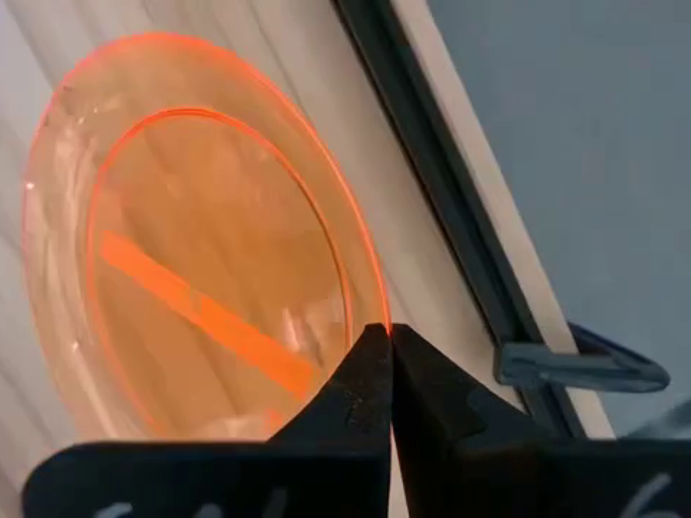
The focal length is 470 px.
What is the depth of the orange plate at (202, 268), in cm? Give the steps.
Real size ≈ 16.9 cm
Edge pixels: (30, 298), (345, 183)
Size in pixels = √((345 − 30)² + (298 − 183)²) = 335 px
Distance from the camera = focal length × real size / size in pixels = 470 × 16.9 / 335 = 23.7 cm
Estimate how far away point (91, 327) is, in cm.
23.7
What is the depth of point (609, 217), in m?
1.21
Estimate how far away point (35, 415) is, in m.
0.24
